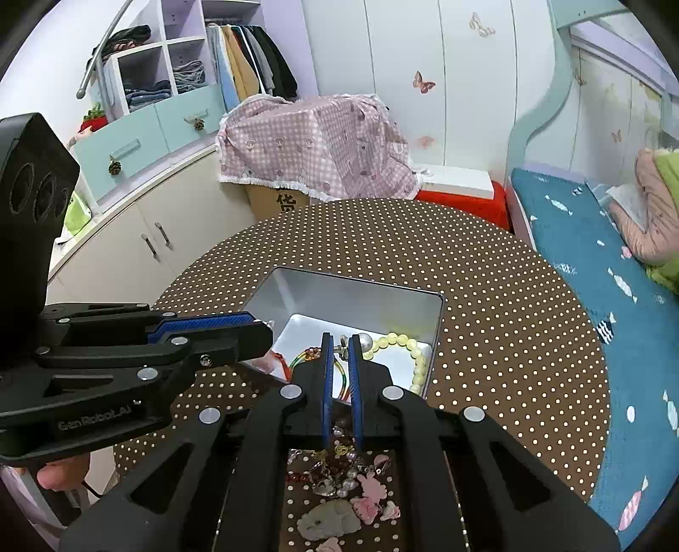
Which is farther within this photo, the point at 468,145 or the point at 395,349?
the point at 468,145

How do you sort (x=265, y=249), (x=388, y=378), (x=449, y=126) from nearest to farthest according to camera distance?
(x=388, y=378)
(x=265, y=249)
(x=449, y=126)

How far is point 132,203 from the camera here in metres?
0.660

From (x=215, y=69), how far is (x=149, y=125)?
447 millimetres

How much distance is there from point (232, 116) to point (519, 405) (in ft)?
4.161

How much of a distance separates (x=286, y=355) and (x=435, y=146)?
1.474 meters

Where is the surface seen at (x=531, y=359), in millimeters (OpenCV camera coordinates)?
(178, 76, 185)

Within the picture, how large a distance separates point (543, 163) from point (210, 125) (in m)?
1.735

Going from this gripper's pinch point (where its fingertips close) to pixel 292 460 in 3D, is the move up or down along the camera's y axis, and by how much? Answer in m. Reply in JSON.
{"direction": "down", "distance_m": 0.102}

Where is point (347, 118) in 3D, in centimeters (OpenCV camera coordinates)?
(3.6, -66.3, 95.4)

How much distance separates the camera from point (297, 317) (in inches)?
10.42

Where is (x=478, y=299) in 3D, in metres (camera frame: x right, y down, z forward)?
(0.148, 0.024, 0.249)

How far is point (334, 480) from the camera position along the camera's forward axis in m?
0.144

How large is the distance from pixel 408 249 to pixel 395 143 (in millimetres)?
1064

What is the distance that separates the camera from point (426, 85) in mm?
1072

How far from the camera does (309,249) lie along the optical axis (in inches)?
14.07

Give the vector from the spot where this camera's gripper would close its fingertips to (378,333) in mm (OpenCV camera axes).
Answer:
(35, 15, 106)

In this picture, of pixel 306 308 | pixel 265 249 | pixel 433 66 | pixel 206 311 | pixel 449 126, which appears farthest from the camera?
pixel 449 126

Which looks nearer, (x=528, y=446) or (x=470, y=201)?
(x=528, y=446)

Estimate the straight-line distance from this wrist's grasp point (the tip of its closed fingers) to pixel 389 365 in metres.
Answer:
0.100

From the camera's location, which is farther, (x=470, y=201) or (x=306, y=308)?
(x=470, y=201)

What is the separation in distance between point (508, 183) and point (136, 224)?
1.729m

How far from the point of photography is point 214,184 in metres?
0.973

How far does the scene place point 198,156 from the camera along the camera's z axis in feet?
2.860

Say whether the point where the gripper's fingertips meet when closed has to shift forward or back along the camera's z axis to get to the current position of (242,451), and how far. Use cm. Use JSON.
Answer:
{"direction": "back", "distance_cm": 7.7}

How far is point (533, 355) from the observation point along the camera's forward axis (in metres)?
0.187

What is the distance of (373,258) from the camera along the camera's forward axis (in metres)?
0.323
